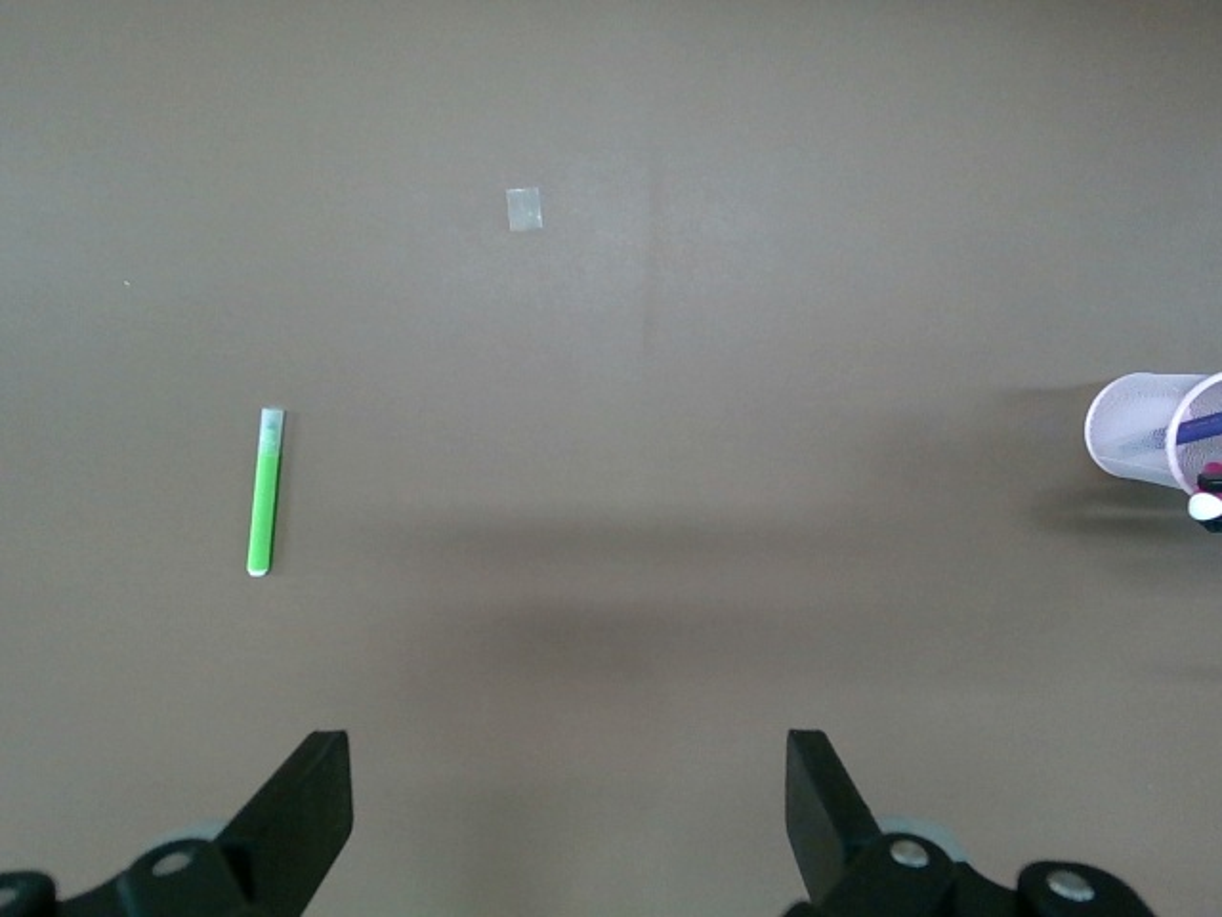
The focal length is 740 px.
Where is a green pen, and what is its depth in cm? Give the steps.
Pixel: (273, 415)
Edges: (257, 576), (273, 407)
Apparent size = sqrt((273 - 257)**2 + (576 - 407)**2) = 170 px
Physical size ~ 13.5 cm
Distance = focal length * physical size / apparent size = 740 * 13.5 / 170 = 58.8 cm
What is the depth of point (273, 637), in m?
0.592
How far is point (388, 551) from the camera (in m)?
0.582
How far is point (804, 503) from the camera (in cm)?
57.5
